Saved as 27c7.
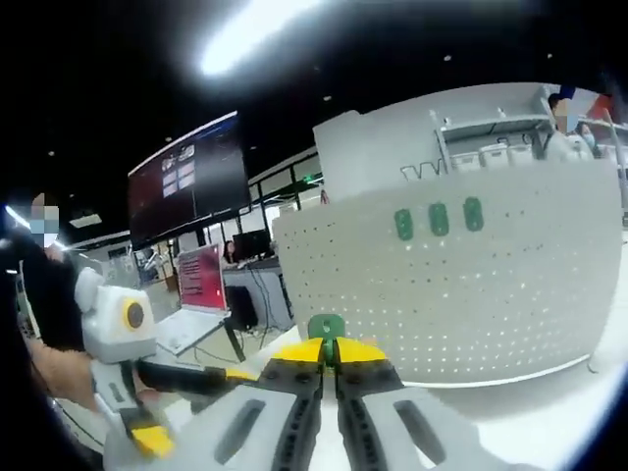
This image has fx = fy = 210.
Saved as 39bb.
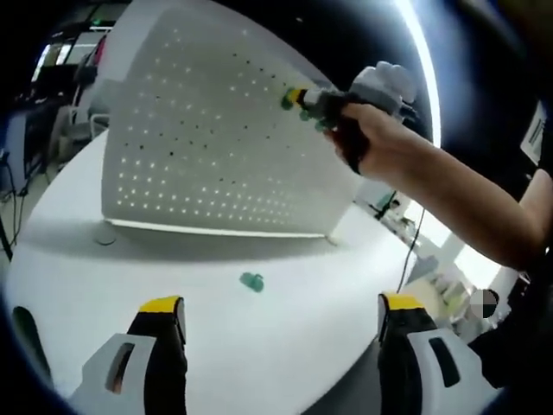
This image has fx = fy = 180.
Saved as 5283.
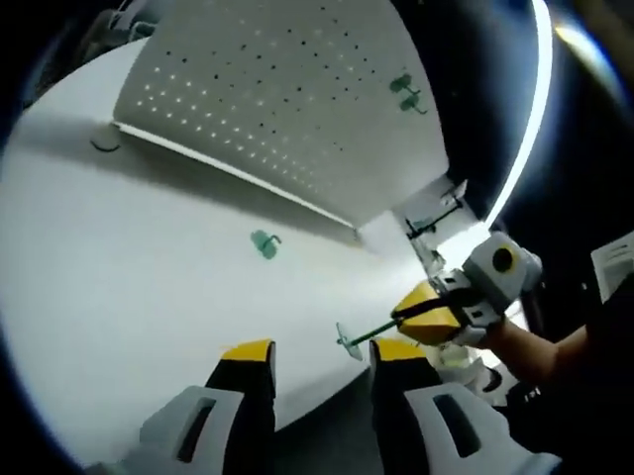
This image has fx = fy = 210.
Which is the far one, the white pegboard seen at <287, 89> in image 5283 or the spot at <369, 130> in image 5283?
The spot at <369, 130> in image 5283

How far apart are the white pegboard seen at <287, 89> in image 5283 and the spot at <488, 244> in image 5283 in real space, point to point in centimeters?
31.2 cm

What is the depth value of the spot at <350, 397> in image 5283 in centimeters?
25.9 cm

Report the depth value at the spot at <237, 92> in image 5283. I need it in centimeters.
20.8 cm

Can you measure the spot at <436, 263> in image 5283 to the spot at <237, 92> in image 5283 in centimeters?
411.6 cm

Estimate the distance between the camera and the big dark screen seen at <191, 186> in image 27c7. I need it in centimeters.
55.9 cm

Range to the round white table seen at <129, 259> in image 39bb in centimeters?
21.1 cm

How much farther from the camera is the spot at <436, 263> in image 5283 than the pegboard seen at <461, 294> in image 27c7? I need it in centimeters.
330.9 cm

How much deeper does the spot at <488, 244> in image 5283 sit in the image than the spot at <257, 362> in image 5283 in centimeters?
9.2 cm

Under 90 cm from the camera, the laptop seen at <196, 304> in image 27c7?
Yes

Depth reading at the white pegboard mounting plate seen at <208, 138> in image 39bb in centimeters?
26.3 cm

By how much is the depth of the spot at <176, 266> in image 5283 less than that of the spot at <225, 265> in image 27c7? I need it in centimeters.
283.5 cm

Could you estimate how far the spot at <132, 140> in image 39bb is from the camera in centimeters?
19.1 cm

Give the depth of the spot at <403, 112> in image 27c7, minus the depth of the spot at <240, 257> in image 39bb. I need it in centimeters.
190.6 cm

